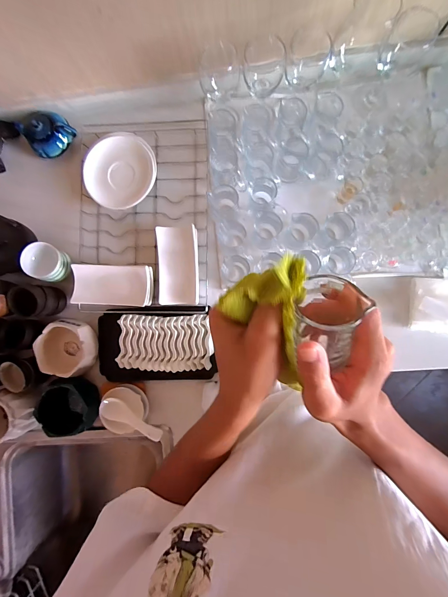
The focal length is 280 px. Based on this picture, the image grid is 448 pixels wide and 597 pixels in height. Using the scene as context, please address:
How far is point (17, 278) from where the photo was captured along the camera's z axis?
1.964ft

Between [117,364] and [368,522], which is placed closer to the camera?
[368,522]

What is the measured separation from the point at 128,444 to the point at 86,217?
0.640 meters

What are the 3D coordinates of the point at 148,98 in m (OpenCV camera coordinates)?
(-0.155, -0.413, 0.573)

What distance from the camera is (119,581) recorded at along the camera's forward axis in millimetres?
216

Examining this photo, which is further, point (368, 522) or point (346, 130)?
point (346, 130)

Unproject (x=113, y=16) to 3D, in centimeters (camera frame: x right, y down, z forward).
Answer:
(-17.9, -45.6, 45.0)

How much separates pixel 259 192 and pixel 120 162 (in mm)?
288

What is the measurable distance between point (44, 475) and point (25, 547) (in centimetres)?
14.4

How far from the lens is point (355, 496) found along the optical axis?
23.7 centimetres

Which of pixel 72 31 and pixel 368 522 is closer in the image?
pixel 368 522

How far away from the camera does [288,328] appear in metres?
0.196

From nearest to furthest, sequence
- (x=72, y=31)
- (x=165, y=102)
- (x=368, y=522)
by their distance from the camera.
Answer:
(x=368, y=522) < (x=72, y=31) < (x=165, y=102)

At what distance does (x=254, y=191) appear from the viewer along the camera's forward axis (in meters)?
0.534

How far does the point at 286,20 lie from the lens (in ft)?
1.485

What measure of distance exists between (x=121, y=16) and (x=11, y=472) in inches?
36.90

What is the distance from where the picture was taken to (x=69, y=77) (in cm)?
52.9

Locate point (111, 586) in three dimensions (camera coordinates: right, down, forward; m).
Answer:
(-0.087, 0.223, 0.215)

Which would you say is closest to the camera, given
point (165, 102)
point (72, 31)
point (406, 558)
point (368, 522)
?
point (406, 558)

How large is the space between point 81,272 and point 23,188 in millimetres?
296

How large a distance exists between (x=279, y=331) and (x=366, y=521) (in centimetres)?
16.9

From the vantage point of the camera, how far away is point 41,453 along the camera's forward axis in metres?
0.730

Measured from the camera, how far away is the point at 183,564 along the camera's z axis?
0.193 meters
